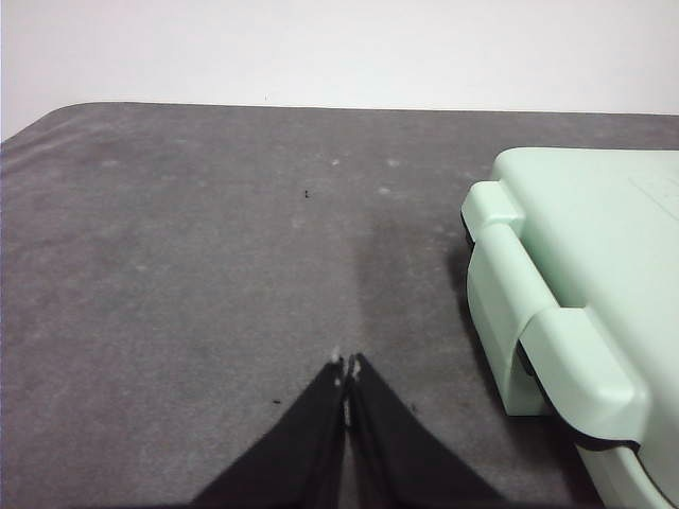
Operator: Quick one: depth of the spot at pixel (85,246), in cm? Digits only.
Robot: 36.9
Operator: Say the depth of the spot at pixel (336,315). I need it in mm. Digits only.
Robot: 312
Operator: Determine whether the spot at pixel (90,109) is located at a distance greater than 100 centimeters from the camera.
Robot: nope
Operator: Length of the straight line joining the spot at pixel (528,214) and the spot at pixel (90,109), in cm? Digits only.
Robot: 61.1
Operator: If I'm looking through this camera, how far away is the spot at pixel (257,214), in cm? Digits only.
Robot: 42.0
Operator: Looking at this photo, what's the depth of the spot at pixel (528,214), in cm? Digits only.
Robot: 26.9
